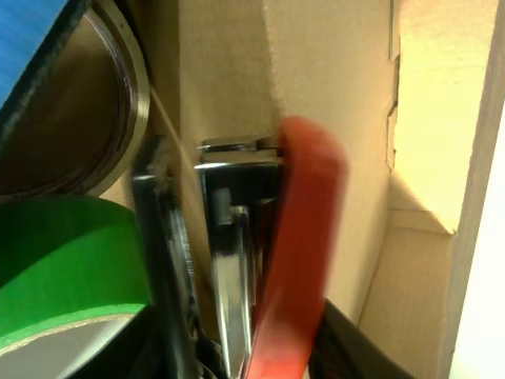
Input: Verify: TCP axis passes within 24 mm of the masking-tape roll at (37, 273). Format: JSON
Output: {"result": false}
